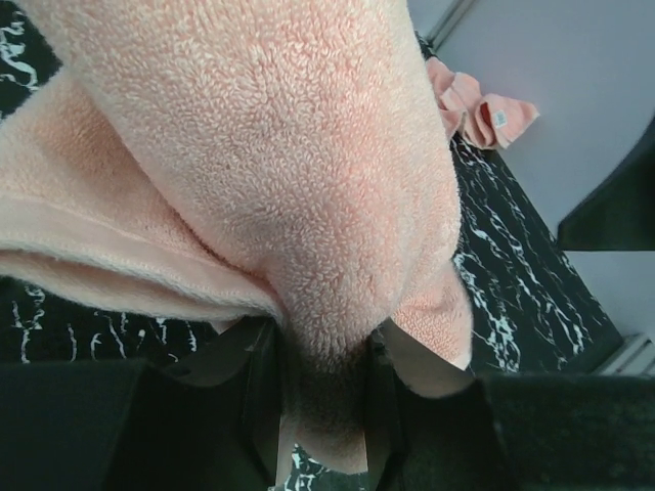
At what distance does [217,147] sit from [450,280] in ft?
0.35

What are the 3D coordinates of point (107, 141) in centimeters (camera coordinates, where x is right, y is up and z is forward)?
(-5.2, 2.5, 9.3)

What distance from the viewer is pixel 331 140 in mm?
86

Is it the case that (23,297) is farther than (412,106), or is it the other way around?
(23,297)

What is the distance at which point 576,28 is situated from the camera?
26.58 inches

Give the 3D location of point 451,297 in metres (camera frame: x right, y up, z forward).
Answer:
(0.048, -0.019, 0.155)

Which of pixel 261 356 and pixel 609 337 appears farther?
pixel 609 337

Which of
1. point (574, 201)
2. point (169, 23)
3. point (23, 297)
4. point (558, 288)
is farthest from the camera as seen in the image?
point (574, 201)

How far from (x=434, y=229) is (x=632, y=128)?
2.389 ft

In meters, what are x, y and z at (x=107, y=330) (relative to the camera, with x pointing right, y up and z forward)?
(-0.205, -0.076, 0.367)

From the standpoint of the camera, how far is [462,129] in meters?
0.73

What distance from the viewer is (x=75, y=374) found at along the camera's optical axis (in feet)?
0.11

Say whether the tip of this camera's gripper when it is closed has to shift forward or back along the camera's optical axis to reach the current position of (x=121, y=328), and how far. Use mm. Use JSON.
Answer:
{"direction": "forward", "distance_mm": 223}

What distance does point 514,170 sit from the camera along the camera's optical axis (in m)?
0.77

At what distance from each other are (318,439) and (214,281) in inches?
2.18

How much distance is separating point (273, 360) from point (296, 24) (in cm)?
6.6

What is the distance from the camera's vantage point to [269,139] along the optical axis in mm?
83

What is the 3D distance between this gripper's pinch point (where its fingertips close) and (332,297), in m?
0.06

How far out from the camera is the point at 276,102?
0.08m

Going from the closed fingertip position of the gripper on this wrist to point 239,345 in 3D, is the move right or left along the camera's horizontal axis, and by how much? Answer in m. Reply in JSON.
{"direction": "left", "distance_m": 0.018}

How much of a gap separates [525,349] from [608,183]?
0.45 meters

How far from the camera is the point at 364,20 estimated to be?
0.08m

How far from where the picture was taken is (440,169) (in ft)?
0.39

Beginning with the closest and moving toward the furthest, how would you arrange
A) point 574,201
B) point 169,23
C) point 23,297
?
point 169,23 → point 23,297 → point 574,201

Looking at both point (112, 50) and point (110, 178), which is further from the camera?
point (110, 178)

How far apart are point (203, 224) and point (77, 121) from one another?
3.8cm

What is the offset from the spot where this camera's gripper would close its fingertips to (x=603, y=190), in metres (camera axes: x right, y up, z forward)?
(0.132, 0.047, 0.037)
